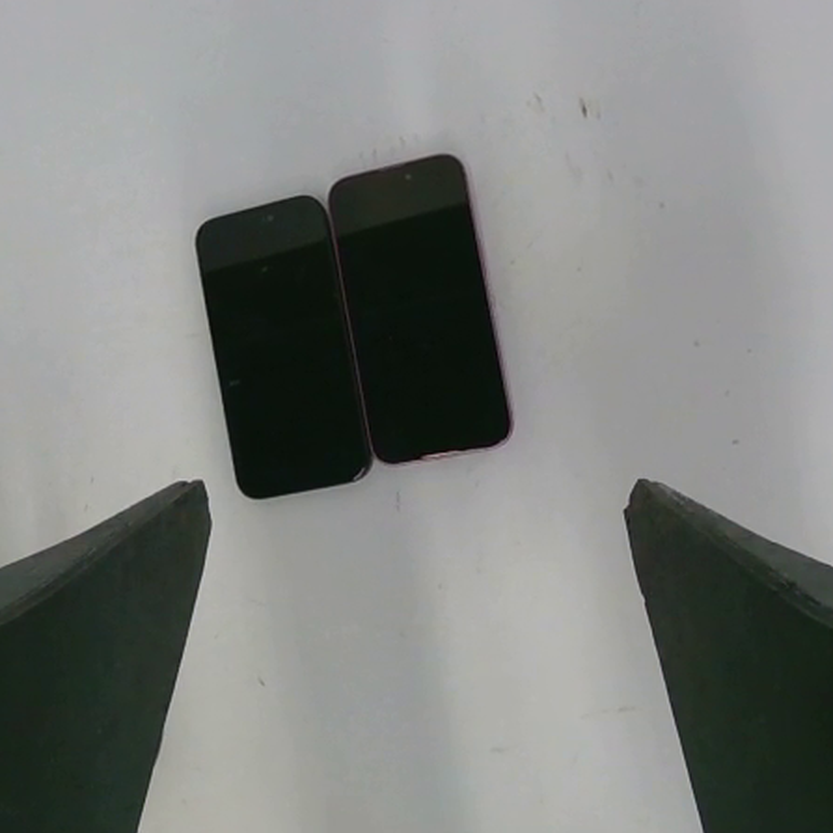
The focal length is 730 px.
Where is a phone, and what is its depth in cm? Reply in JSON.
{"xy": [420, 314], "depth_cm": 35.8}
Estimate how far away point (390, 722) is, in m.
0.357
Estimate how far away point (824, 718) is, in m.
0.077
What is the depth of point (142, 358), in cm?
38.8
